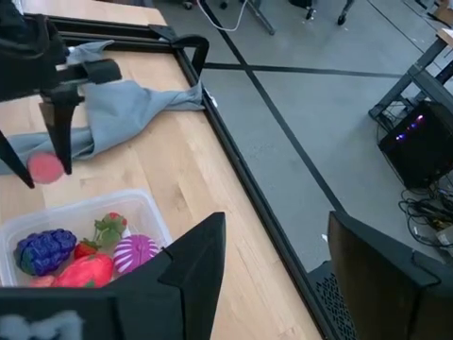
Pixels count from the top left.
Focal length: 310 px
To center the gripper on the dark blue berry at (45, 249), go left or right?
left
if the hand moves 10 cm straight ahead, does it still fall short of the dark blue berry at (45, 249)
Yes.
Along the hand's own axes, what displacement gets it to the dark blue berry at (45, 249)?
Left 23.2 cm; down 14.2 cm; forward 18.6 cm.
